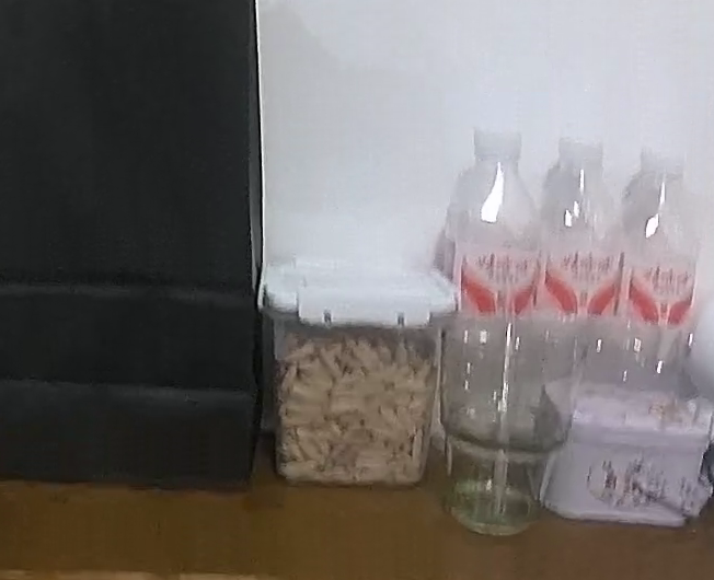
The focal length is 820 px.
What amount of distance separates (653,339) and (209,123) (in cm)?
33.3

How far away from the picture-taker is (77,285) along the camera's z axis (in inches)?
18.40

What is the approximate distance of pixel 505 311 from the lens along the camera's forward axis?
0.528 m

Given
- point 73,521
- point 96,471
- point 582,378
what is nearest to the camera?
point 73,521

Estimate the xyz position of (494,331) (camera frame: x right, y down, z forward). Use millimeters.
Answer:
(87, 24, 512)

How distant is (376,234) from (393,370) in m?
0.129

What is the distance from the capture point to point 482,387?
1.611 feet

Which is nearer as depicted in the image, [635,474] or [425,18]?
[635,474]

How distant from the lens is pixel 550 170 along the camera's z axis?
573mm

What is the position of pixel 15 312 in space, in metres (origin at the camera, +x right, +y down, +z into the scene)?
(-0.206, 0.009, 0.468)

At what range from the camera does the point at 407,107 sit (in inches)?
22.40

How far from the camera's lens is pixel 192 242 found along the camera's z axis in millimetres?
464

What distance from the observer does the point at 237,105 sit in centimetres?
44.8

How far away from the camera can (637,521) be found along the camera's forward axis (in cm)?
48.6

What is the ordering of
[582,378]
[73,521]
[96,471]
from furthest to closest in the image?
1. [582,378]
2. [96,471]
3. [73,521]

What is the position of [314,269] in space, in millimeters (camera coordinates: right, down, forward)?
(-28, -14, 554)

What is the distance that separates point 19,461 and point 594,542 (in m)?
0.362

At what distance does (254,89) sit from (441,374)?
0.663 feet

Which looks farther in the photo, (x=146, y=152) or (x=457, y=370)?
(x=457, y=370)

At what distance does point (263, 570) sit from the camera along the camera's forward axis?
0.403 m

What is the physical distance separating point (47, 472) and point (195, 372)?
0.118 meters

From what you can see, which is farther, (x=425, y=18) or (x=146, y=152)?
(x=425, y=18)
